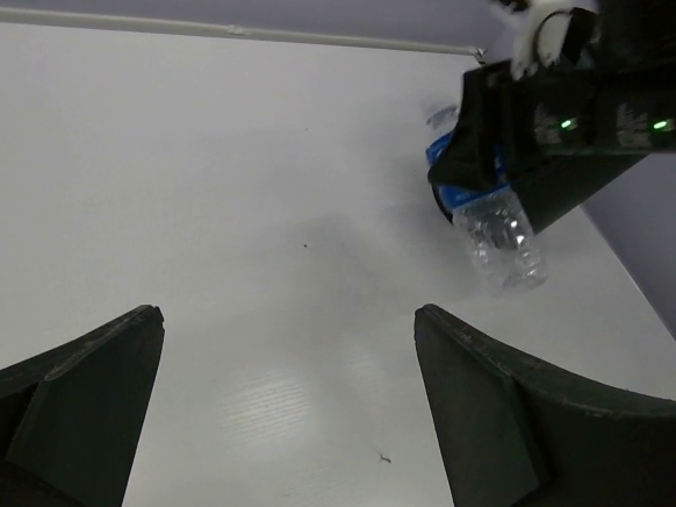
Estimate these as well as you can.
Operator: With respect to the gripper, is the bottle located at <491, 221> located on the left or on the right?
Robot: right
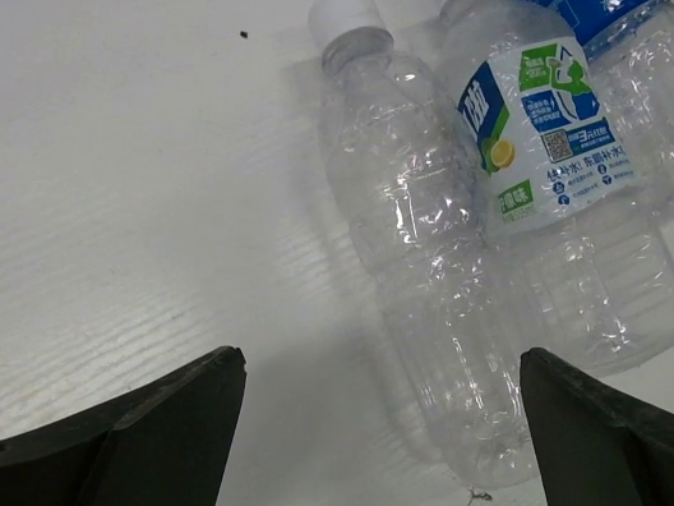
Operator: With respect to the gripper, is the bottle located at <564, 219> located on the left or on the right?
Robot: right
